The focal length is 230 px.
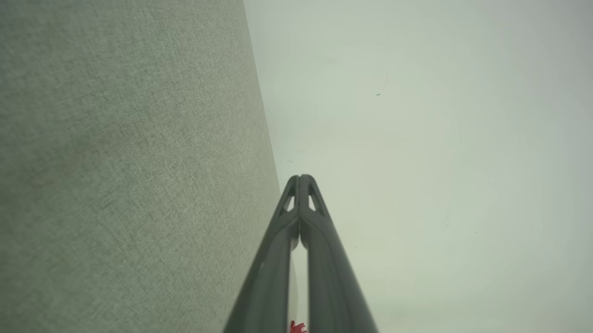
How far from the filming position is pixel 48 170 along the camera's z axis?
103mm

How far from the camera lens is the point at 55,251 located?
0.105 meters

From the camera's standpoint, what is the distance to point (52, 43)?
0.100 metres

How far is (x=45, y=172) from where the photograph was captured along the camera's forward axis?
0.335 ft

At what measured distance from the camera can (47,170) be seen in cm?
10.3

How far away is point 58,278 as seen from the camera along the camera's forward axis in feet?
0.347

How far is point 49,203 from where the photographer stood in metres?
0.103

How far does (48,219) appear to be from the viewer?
0.103 metres

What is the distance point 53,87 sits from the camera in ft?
0.335
